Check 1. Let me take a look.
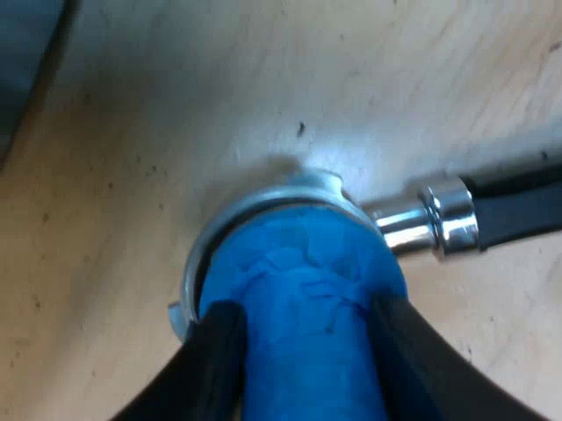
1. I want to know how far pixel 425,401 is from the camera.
3.1 inches.
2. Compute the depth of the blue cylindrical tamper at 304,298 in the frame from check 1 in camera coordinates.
3.8 inches.
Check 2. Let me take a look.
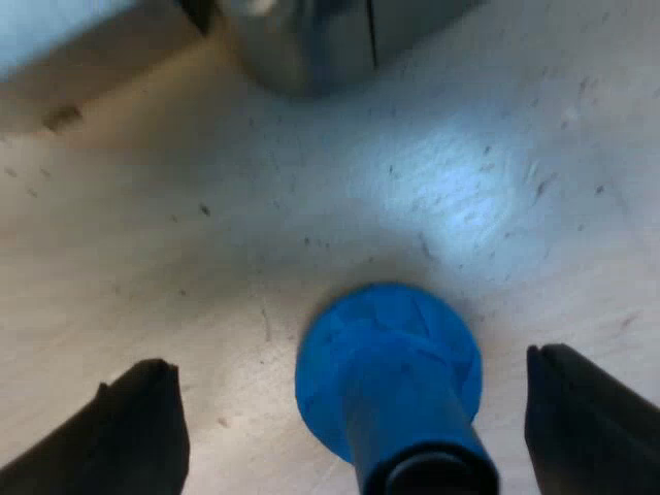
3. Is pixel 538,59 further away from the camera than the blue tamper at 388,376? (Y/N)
Y.
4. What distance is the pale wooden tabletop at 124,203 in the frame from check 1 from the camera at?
7.0 inches.
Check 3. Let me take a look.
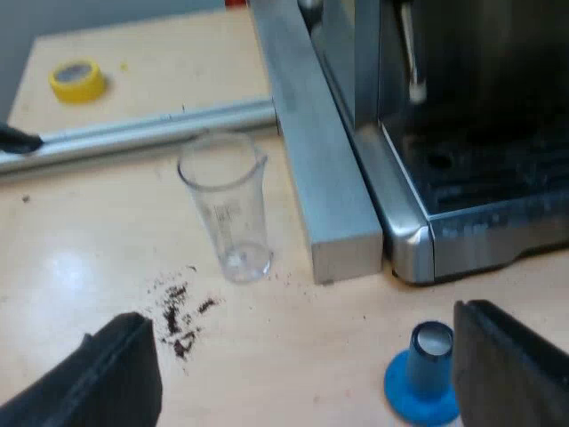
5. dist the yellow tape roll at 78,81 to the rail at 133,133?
5.4 inches.
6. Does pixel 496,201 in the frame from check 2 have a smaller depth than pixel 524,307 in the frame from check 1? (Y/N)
Y.
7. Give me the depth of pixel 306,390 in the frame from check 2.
6.2 inches.
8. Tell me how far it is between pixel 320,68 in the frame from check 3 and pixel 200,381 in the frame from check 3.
12.2 inches.
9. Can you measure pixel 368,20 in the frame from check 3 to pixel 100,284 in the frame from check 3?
11.1 inches.
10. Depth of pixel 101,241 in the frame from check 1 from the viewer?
7.1 inches.
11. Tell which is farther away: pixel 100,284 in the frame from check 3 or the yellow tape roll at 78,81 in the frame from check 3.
The yellow tape roll at 78,81 in the frame from check 3.
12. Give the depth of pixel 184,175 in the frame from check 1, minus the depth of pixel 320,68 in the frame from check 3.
-13.2 inches.
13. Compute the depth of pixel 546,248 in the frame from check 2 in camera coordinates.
6.8 inches.
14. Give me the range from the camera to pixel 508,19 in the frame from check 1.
7.1 inches.
